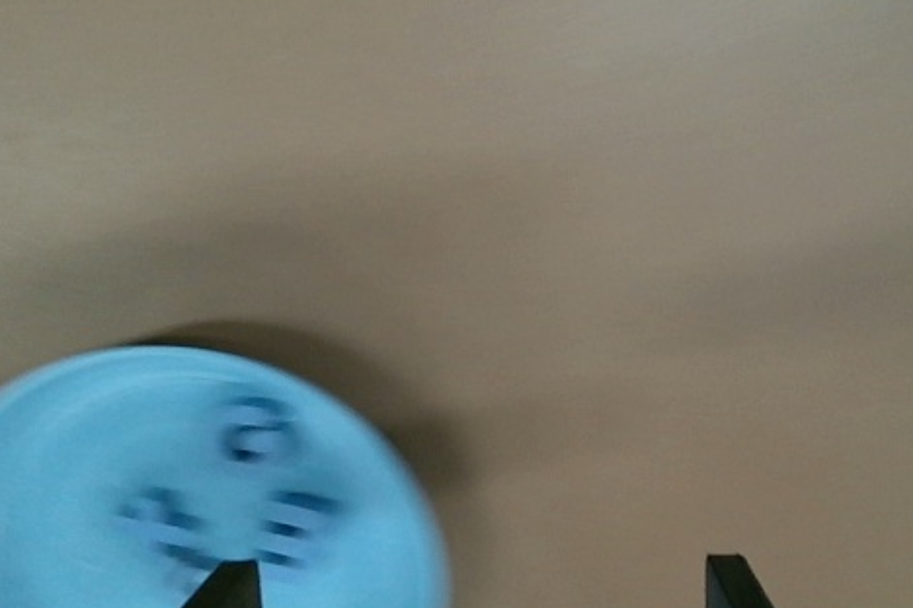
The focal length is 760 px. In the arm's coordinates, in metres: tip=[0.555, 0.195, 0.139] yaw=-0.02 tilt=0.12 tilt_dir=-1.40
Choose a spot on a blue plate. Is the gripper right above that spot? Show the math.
Blue plate: pixel (84, 497)
Spot straight below the gripper: (493, 361)
Offset right in the picture ≈ -0.163 m
Offset up in the picture ≈ -0.050 m
Picture right, in the arm's axes = (cos(yaw), sin(yaw)) = (cos(-0.02), sin(-0.02)) = (1.000, -0.020)
Picture up, in the arm's axes = (-sin(yaw), cos(yaw)) = (0.020, 1.000)
Move = offset right × picture right + offset up × picture up = -0.163 × (1.000, -0.020) + (-0.050) × (0.020, 1.000) = (-0.164, -0.047) m
Target = tip + move = (0.555, 0.195) + (-0.164, -0.047) = (0.391, 0.148) m
Length of the move = √((-0.164)² + (-0.047)²) = 0.171 m
Lined up (within 0.02 m)? 0.171 ≥ 0.02, so no
